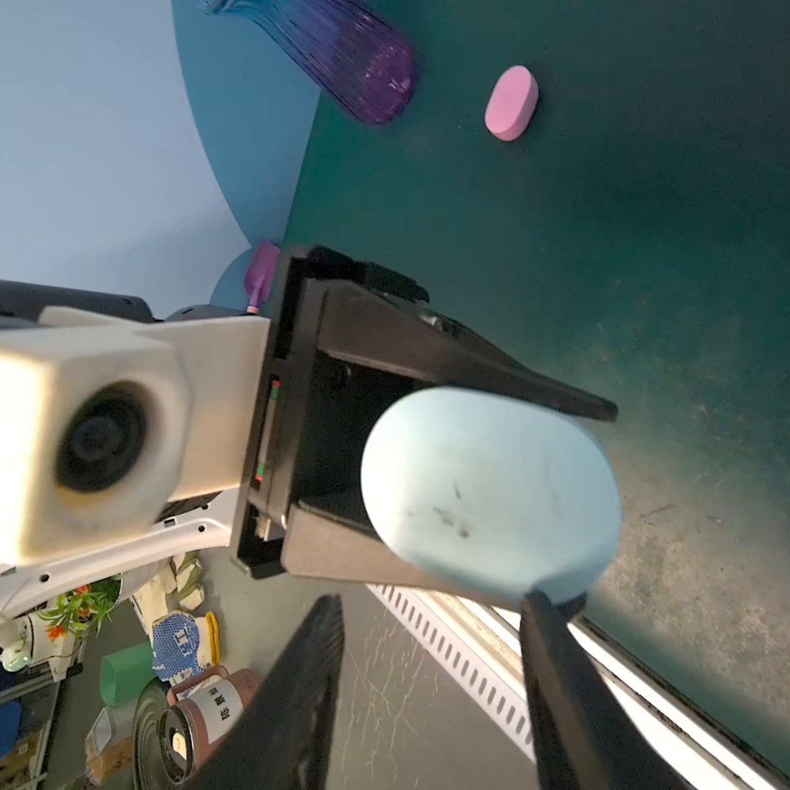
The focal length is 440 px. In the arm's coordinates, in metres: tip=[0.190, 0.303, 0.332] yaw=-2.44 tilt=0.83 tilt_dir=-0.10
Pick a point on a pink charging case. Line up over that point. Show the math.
Pink charging case: at (511, 108)
Spot straight below the gripper: (676, 472)
Error right in the picture ~ -0.123 m
Error up in the picture ~ 0.315 m
Picture right, in the arm's axes = (cos(yaw), sin(yaw)) = (cos(-2.44), sin(-2.44)) = (-0.764, -0.645)
Picture up, in the arm's axes = (-sin(yaw), cos(yaw)) = (0.645, -0.764)
Move = error right * picture right + error up * picture up = -0.123 * (-0.764, -0.645) + 0.315 * (0.645, -0.764) = (0.297, -0.161) m
Goal = tip + move = (0.190, 0.303) + (0.297, -0.161) = (0.487, 0.142) m
Length of the move = sqrt(0.297**2 + (-0.161)**2) = 0.338 m
Lined up to begin with (within 0.02 m)? 0.338 >= 0.02, so no
